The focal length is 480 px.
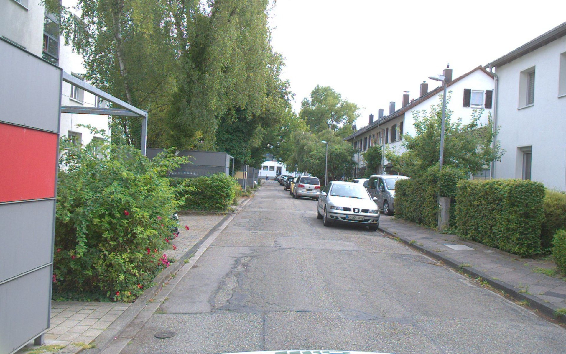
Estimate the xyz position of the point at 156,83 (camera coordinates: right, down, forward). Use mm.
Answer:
(-5543, -3679, 20191)

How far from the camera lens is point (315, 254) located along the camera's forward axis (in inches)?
370

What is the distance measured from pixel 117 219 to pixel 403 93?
44.1 metres

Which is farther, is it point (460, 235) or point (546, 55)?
point (546, 55)

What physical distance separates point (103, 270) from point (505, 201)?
8306mm

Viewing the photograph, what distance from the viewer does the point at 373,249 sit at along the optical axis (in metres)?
10.7

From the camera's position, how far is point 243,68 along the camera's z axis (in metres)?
17.6

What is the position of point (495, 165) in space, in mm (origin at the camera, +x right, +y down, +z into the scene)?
(8377, -349, 19128)

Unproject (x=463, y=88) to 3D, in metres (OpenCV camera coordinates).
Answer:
(12.22, -5.64, 33.10)

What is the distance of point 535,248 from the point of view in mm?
9719

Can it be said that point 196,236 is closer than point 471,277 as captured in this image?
No

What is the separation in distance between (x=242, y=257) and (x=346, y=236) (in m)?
4.52

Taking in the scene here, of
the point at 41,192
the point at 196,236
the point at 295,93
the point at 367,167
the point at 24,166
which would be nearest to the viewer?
the point at 24,166

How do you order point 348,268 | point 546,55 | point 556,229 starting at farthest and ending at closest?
point 546,55 → point 556,229 → point 348,268

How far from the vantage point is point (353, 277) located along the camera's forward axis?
7.42m

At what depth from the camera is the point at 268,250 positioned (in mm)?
9825

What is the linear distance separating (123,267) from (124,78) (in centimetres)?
1380

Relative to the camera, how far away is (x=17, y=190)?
3.52 metres

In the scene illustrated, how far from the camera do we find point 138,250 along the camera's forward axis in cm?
591

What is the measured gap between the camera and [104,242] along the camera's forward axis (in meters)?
6.00

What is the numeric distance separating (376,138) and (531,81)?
2394cm

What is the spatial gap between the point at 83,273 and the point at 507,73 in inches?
691

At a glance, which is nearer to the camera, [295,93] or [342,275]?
[342,275]
